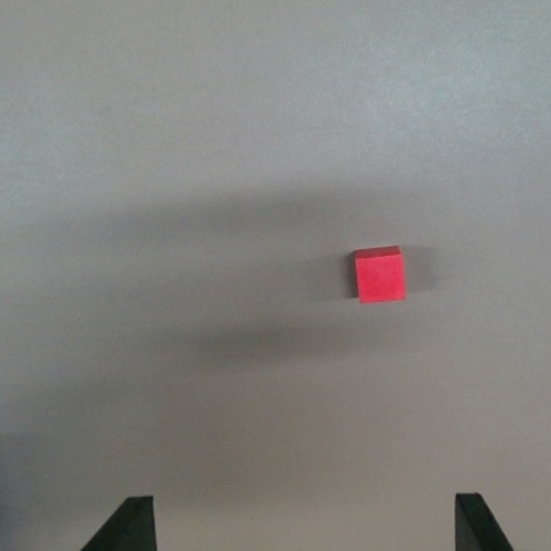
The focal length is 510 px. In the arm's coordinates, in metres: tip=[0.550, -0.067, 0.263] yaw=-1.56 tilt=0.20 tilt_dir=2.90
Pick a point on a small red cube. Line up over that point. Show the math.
Small red cube: at (381, 280)
Spot straight below the gripper: (338, 291)
Gap right in the picture ≈ 0.034 m
Gap up in the picture ≈ 0.017 m
Picture right, in the arm's axes = (cos(yaw), sin(yaw)) = (cos(-1.56), sin(-1.56)) = (0.011, -1.000)
Picture up, in the arm's axes = (-sin(yaw), cos(yaw)) = (1.000, 0.011)
Move = gap right × picture right + gap up × picture up = 0.034 × (0.011, -1.000) + 0.017 × (1.000, 0.011) = (0.017, -0.034) m
Target = tip + move = (0.550, -0.067) + (0.017, -0.034) = (0.567, -0.101) m
Distance to move = √(0.017² + (-0.034)²) = 0.038 m
Lined up before moving (within 0.02 m)? 0.038 ≥ 0.02, so no
